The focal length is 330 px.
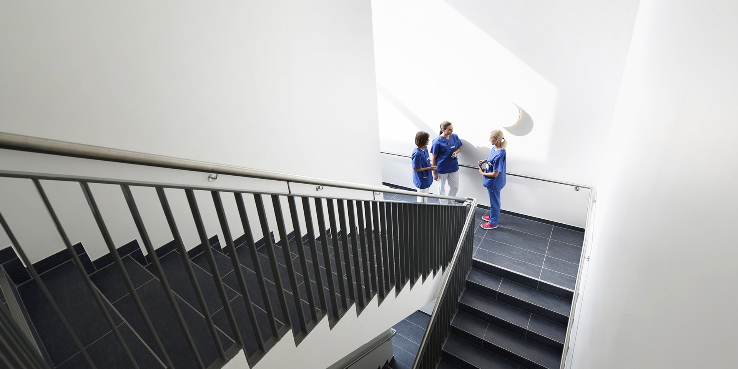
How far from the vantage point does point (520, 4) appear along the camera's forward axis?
476 centimetres

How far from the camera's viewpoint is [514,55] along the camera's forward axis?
511 cm

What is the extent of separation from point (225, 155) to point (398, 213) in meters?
1.69

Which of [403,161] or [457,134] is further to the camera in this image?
[403,161]

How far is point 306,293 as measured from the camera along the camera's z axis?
2699 mm

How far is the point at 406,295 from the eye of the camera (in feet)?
12.0

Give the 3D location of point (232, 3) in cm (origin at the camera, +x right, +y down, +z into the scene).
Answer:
(-117, -155, 287)

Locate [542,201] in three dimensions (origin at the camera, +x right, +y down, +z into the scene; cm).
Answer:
(313, 32, 605)

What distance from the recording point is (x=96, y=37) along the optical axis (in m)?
2.23

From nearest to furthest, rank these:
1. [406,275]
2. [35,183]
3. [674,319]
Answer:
[674,319]
[35,183]
[406,275]

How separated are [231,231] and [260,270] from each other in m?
1.78

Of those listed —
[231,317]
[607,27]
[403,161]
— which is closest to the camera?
[231,317]

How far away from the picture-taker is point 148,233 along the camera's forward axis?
9.40 ft

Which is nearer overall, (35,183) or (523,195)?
(35,183)

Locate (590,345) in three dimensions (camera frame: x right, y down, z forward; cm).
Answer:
(149, 108, 224)

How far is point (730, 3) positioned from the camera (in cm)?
71

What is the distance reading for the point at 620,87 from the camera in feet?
14.5

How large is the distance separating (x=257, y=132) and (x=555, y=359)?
15.6 ft

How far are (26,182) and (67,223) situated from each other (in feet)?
1.20

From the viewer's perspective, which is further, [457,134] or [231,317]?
[457,134]

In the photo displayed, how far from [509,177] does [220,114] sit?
16.8 feet

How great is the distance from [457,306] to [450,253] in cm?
98

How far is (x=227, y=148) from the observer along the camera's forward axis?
311cm
